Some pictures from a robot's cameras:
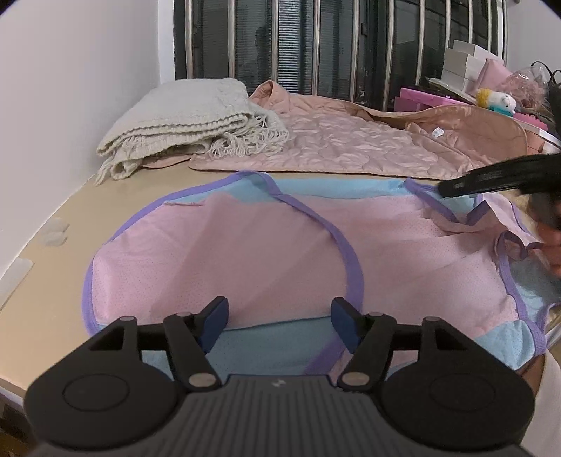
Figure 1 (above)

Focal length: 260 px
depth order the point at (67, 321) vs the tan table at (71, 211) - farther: the tan table at (71, 211)
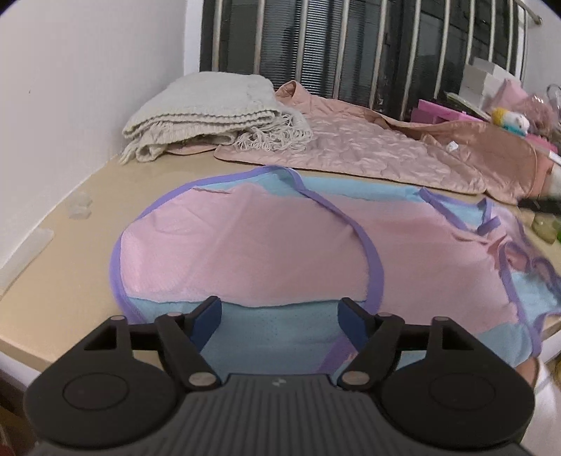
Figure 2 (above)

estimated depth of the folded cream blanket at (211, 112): 39.5 cm
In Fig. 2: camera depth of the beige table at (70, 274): 17.8 cm
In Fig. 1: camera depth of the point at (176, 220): 26.7 cm
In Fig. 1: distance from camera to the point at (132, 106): 54.8 cm
